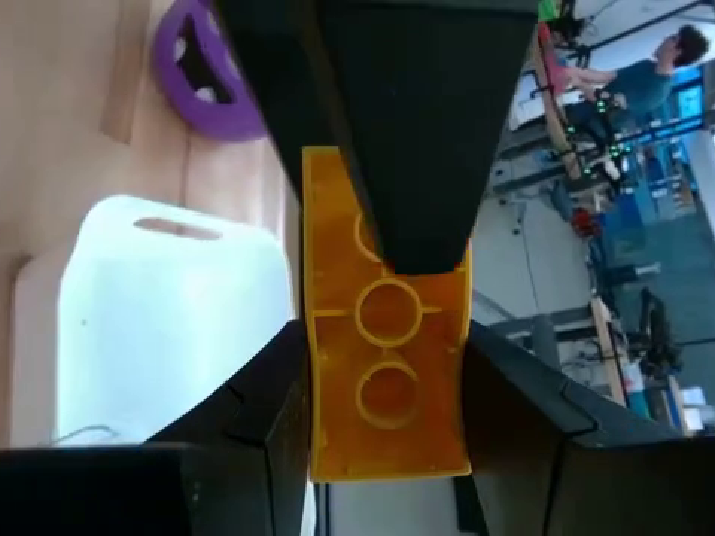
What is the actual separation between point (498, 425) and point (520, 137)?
3535 mm

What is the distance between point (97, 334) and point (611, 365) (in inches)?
110.89

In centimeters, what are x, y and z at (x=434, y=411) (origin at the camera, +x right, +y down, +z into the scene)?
(1.4, 2.7, 9.2)

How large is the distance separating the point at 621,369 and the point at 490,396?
2.98 metres

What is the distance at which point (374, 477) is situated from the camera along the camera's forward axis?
0.09m

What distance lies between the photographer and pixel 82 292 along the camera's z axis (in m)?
0.28

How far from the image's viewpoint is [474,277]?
353.5 cm

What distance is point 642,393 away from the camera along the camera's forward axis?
2685mm

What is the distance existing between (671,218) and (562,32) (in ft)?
6.54

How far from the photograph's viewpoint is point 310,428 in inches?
3.60

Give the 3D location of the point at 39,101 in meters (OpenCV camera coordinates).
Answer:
(-0.193, -0.101, 0.287)

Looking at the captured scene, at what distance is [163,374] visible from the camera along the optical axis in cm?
31.2

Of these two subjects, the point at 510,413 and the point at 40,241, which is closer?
the point at 510,413

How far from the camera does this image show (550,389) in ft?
0.24

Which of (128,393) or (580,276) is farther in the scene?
(580,276)

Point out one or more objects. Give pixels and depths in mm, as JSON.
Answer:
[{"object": "yellow block", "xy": [385, 343], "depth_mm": 88}]

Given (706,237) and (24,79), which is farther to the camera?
(706,237)

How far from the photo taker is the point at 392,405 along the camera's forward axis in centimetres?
9.1
